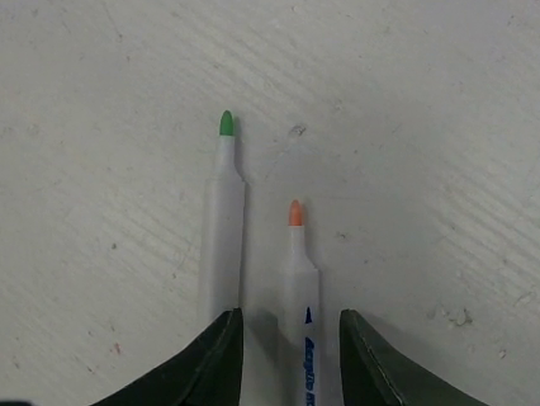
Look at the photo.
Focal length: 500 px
uncapped green-tipped pen position in the image: 223,220
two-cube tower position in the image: can't see any two-cube tower
the uncapped orange-tipped pen at 302,340 offset from gripper (L/R): right 4 millimetres
